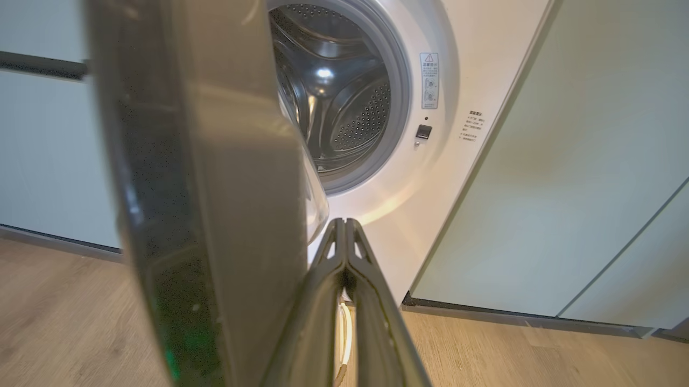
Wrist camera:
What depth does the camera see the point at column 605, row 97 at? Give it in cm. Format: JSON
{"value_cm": 37.8}

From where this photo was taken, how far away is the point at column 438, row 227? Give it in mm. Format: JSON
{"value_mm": 521}

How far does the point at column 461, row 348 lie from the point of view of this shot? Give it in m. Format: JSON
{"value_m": 0.647}

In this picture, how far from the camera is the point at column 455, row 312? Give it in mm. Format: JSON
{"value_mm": 716}

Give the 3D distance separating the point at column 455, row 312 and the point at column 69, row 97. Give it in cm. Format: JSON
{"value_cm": 95.0}

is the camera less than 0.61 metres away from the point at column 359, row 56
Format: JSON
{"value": true}

